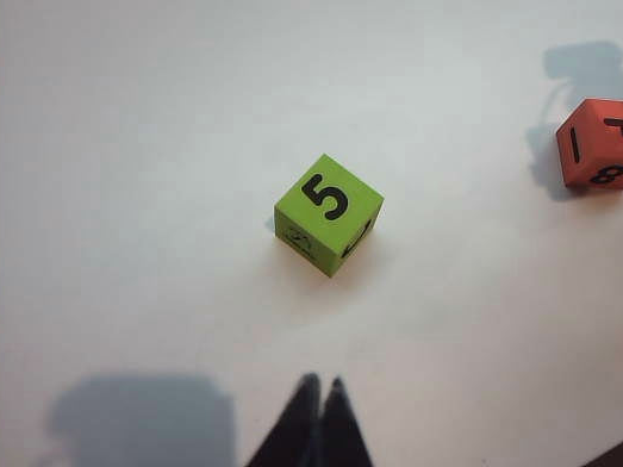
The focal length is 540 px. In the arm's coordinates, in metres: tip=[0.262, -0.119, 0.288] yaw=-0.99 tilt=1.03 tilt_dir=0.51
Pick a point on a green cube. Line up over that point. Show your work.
Green cube: pixel (329, 213)
Going straight down, the gripper lands at: (306, 463)
Offset right in the image ~ 0.002 m
Offset up in the image ~ 0.135 m
Image right, in the arm's axes = (cos(yaw), sin(yaw)) = (cos(-0.99), sin(-0.99)) = (0.549, -0.836)
Image up, in the arm's axes = (-sin(yaw), cos(yaw)) = (0.836, 0.549)
Move = offset right * image right + offset up * image up = 0.002 * (0.549, -0.836) + 0.135 * (0.836, 0.549) = (0.114, 0.072) m
Target = tip + move = (0.262, -0.119) + (0.114, 0.072) = (0.376, -0.047) m
Length of the move = sqrt(0.114**2 + 0.072**2) = 0.135 m
Lined up before moving (within 0.02 m)? 0.135 >= 0.02, so no
